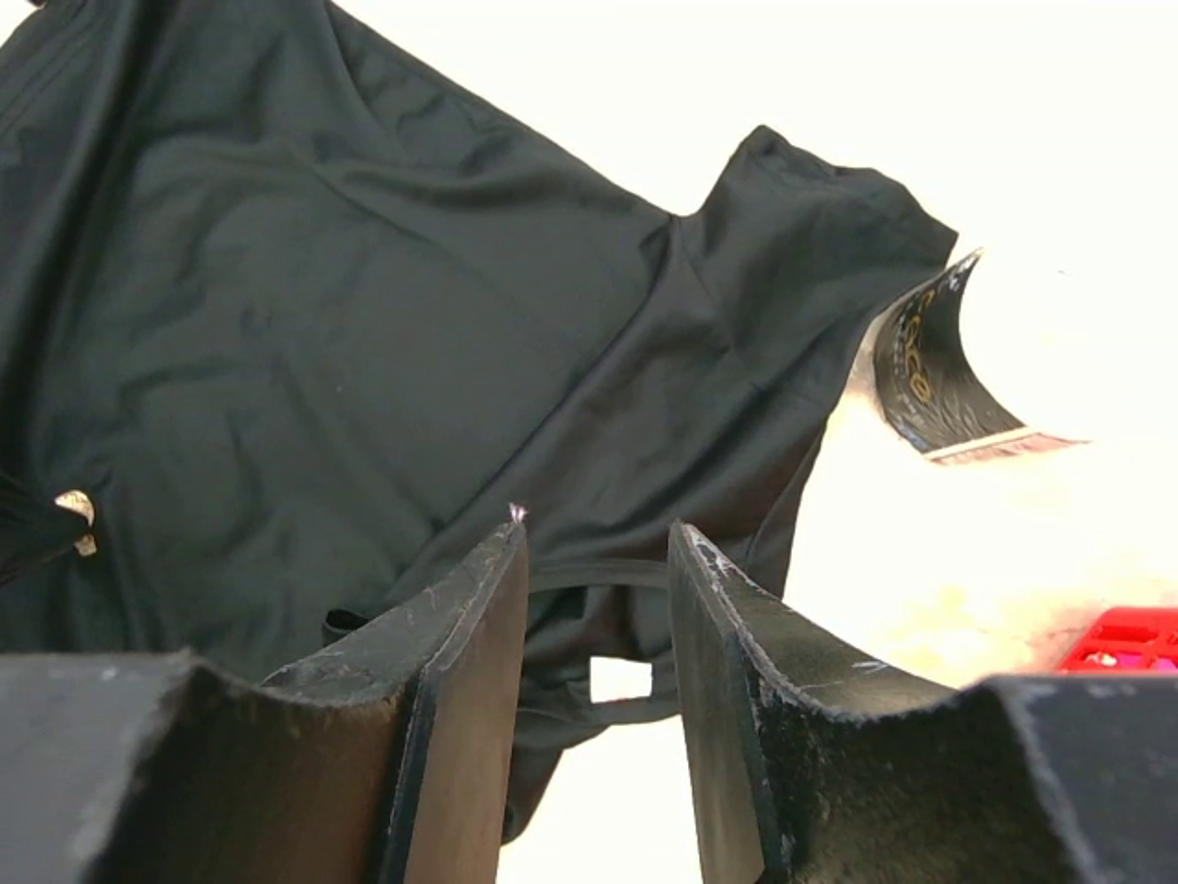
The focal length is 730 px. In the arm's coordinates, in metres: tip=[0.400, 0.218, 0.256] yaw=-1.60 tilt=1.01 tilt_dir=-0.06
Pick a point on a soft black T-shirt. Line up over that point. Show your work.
Soft black T-shirt: at (334, 314)
Going straight down, the gripper lands at: (584, 545)
Offset right in the picture ≈ -0.135 m
Offset up in the picture ≈ 0.122 m
Picture right, in the arm's axes = (cos(yaw), sin(yaw)) = (cos(-1.60), sin(-1.60)) = (-0.029, -1.000)
Picture up, in the arm's axes = (-sin(yaw), cos(yaw)) = (1.000, -0.029)
Move = offset right · picture right + offset up · picture up = -0.135 · (-0.029, -1.000) + 0.122 · (1.000, -0.029) = (0.126, 0.131) m
New position = tip + move = (0.400, 0.218) + (0.126, 0.131) = (0.526, 0.349) m
Distance to move = √(0.126² + 0.131²) = 0.182 m
Already lined up (within 0.02 m)? 0.182 ≥ 0.02, so no
